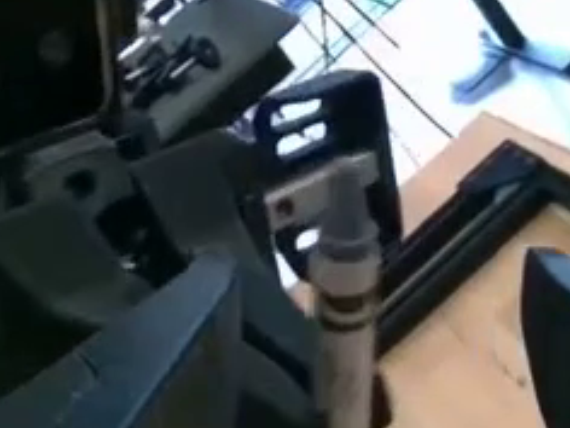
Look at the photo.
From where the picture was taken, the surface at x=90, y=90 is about 0.191 meters away.
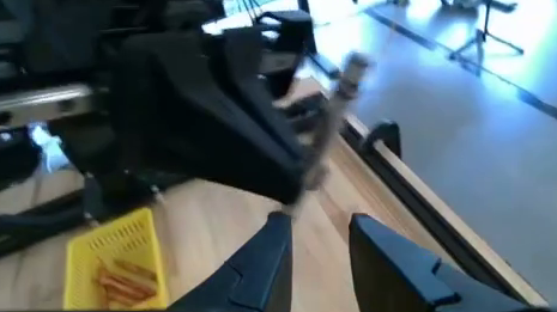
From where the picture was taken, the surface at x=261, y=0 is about 3.491 meters away.
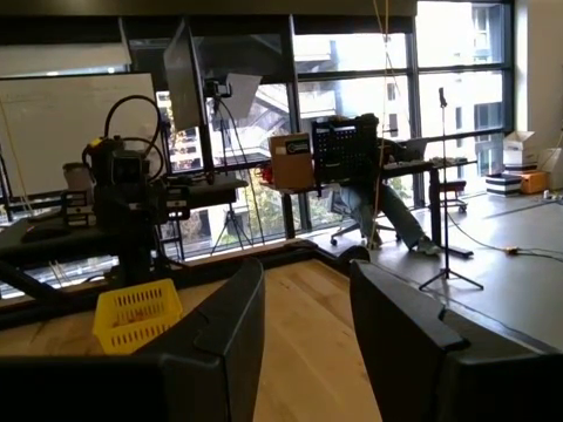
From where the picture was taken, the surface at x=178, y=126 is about 1.480 meters away.
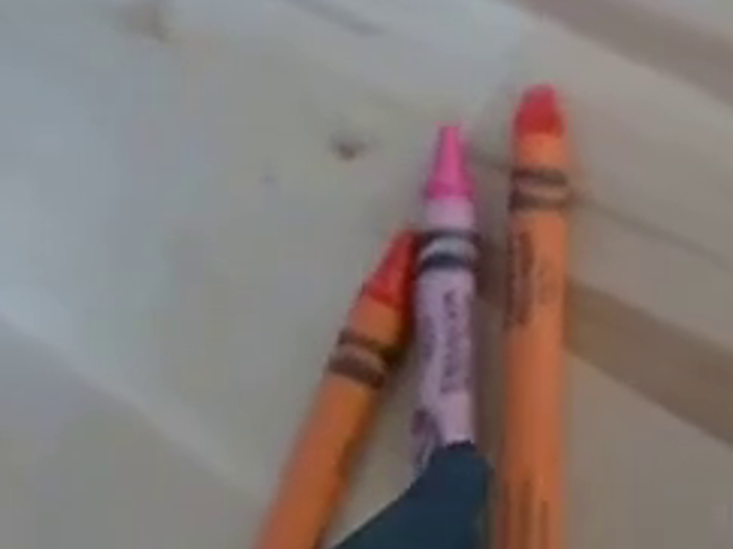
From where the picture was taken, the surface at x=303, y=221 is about 0.161 meters away.
